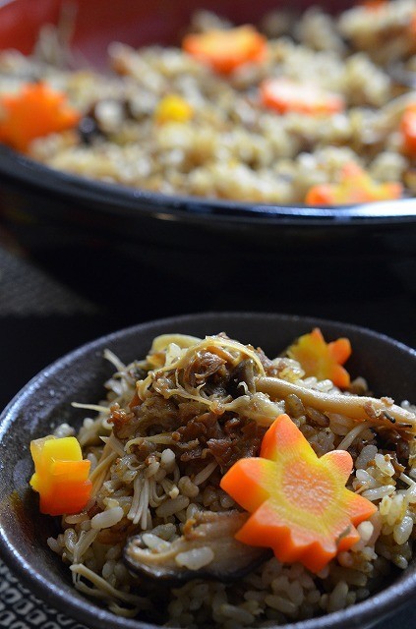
**What's the yellow carrot piece located at column 60, row 475's width, in m?**
0.019 m

**Estimate the sliced shiitake mushroom located at column 197, row 551's real width, not how big it looks in the image. Measure in m.**
0.013 m

**Could you tell me how far apart the sliced shiitake mushroom located at column 197, row 551 and the yellow carrot piece located at column 60, row 475 really are?
(1) 0.070 m
(2) 0.041 m**
(2)

